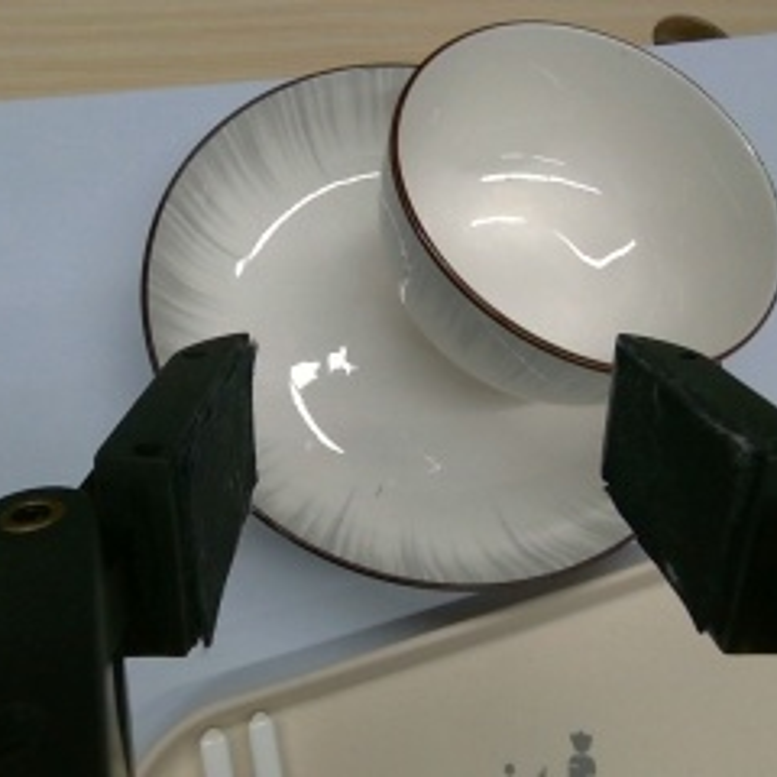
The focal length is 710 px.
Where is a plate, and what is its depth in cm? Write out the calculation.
Pixel: (428, 477)
Endpoints: (229, 121), (491, 583)
Size in pixels = sqrt((491 - 229)**2 + (583 - 121)**2) = 531 px
Physical size ~ 16.4 cm
Distance = focal length * physical size / size in pixels = 710 * 16.4 / 531 = 21.9 cm
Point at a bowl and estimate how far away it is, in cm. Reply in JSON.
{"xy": [584, 208], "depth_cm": 23.7}
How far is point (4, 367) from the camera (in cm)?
21.6
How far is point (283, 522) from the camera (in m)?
0.182
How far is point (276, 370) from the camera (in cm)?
22.2
